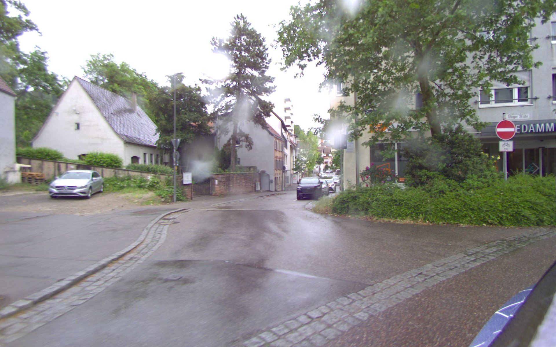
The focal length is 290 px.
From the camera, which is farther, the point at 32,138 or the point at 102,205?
the point at 32,138

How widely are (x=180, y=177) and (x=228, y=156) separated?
12.2 m

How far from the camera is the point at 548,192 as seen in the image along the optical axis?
26.3 ft

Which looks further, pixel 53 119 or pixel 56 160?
pixel 53 119

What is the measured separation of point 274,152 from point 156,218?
87.9ft

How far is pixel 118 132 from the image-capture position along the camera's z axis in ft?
90.7

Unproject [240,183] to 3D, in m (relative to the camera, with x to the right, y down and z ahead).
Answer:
(-3.45, 1.29, 29.72)

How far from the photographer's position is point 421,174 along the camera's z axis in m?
10.0

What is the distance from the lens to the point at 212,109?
99.5 ft

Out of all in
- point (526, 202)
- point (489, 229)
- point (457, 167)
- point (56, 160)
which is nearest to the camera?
point (489, 229)

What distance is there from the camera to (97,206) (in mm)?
13541

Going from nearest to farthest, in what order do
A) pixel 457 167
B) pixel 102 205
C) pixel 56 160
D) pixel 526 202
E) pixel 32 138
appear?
pixel 526 202 < pixel 457 167 < pixel 102 205 < pixel 56 160 < pixel 32 138

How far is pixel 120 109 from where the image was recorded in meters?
32.4

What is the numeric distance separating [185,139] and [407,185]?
27.2 metres

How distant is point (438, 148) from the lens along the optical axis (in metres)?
9.86

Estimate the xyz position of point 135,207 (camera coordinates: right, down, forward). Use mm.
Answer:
(-6735, 1752, 13894)

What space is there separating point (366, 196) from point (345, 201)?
0.87 meters

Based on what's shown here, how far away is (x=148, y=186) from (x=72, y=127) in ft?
49.3

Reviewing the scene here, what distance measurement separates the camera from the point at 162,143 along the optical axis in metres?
30.3

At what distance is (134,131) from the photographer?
31812mm

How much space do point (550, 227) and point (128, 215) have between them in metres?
13.2

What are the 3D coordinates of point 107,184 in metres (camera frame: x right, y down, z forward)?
(-11.32, 0.95, 19.53)
